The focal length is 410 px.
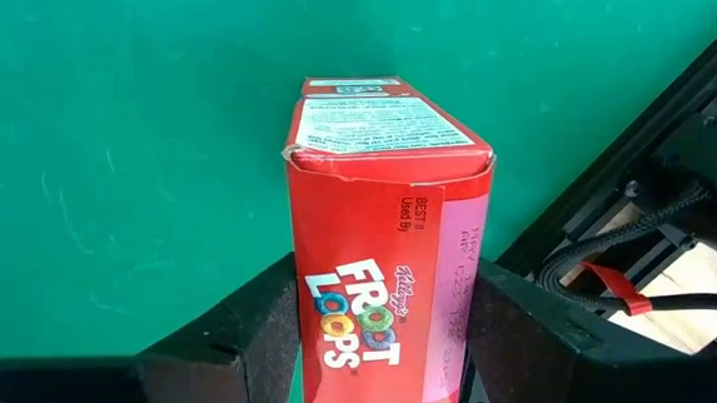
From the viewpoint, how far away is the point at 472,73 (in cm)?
18.5

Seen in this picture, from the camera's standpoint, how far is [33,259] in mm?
210

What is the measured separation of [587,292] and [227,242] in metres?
0.19

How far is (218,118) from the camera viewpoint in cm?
18.8

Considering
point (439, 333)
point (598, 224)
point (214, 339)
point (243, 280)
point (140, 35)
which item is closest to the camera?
point (214, 339)

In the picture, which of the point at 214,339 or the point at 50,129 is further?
the point at 50,129

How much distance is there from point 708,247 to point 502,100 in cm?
13.1

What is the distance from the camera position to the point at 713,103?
18.3cm

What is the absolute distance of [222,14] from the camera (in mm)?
172

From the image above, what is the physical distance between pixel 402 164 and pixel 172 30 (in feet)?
0.48

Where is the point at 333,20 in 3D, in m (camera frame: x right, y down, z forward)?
(-0.011, -0.077, 0.175)

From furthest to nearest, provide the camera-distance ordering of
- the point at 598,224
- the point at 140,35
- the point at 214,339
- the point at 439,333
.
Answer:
the point at 598,224 → the point at 140,35 → the point at 439,333 → the point at 214,339

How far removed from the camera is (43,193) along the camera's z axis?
0.20 meters

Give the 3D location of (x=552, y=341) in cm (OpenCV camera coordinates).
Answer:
(3.1, 2.2, 6.5)

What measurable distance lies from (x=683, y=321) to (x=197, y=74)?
0.28 m

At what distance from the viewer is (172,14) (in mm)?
172

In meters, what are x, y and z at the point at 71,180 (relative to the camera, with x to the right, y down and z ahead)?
(-0.140, -0.010, 0.196)

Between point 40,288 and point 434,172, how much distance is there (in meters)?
0.24

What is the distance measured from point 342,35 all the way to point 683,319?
23.5 cm

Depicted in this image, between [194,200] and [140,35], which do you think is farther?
[194,200]

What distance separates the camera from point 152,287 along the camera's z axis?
22.0cm

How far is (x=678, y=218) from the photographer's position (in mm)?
193

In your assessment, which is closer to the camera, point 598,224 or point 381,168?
point 381,168
